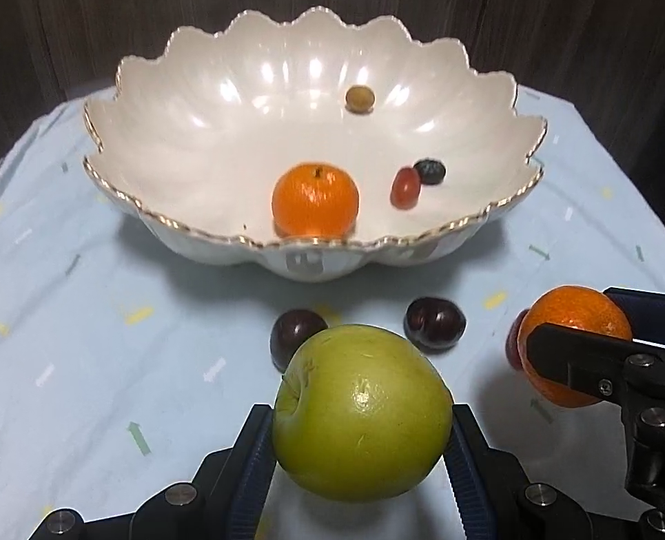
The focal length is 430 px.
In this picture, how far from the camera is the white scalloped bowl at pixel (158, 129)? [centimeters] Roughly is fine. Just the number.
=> 27
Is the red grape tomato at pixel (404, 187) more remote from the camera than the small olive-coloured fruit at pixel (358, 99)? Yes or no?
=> no
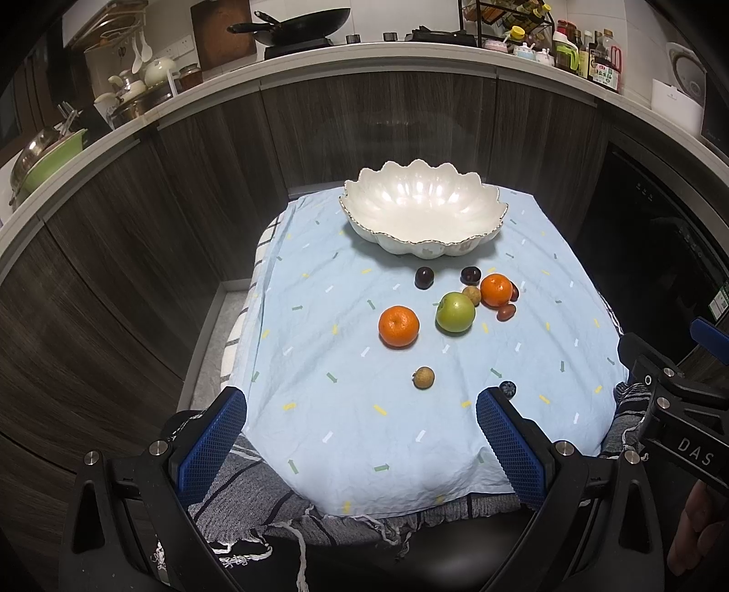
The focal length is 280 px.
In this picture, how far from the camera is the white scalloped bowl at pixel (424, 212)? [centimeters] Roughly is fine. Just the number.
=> 50
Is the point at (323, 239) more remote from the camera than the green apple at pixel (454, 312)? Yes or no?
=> yes
